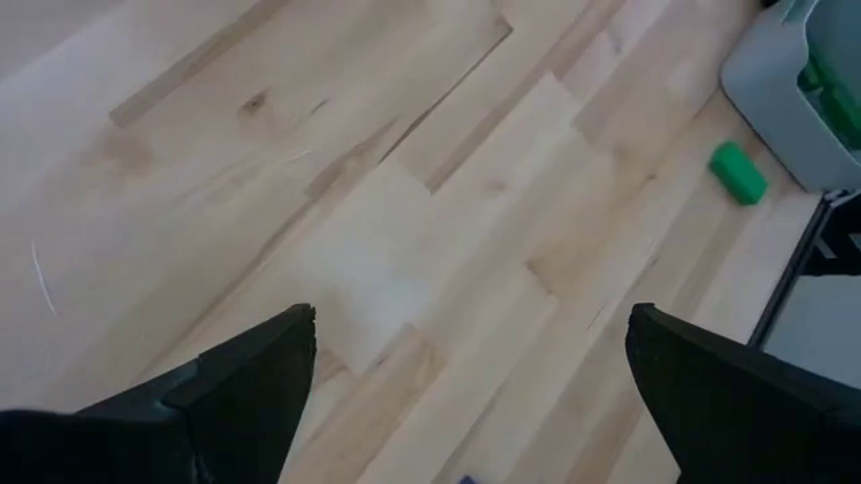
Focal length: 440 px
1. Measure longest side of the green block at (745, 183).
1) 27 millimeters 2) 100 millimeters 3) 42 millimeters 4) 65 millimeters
4
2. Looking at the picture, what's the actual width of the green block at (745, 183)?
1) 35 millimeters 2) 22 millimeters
1
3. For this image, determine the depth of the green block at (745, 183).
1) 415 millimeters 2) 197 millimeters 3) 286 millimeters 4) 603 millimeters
1
